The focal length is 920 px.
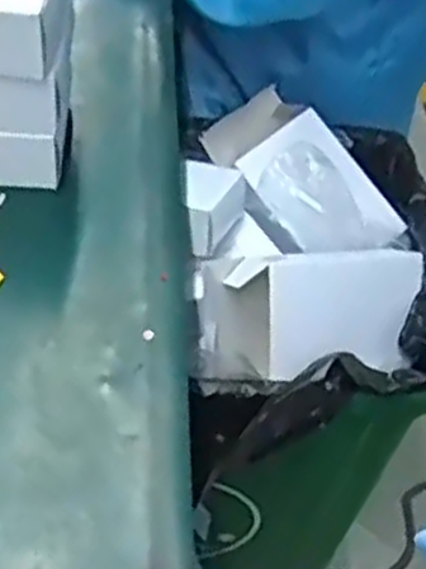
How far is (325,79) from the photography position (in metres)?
0.96

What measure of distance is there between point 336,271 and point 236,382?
117 millimetres

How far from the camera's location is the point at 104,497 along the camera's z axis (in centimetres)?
43.3

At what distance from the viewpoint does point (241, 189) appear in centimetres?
80.1

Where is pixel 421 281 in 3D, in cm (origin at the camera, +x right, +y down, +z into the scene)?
(16.5, -0.2, 74.3)

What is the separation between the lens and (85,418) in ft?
1.51

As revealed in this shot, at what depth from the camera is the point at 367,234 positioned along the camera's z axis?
2.546ft

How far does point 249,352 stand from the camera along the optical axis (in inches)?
27.16

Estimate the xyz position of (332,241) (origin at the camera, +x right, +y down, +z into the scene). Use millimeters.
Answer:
(99, -35, 775)

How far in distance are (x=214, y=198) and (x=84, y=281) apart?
29.8 cm

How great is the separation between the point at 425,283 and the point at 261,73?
31.9 centimetres

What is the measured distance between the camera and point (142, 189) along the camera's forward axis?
1.822 ft

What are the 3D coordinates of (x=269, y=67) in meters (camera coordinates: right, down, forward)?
(0.056, -0.216, 0.943)

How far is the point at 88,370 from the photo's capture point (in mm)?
481

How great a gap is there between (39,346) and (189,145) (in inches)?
16.31

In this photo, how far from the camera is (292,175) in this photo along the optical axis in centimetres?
75.6

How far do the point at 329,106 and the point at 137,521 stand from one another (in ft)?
2.17

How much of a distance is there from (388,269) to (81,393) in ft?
1.12
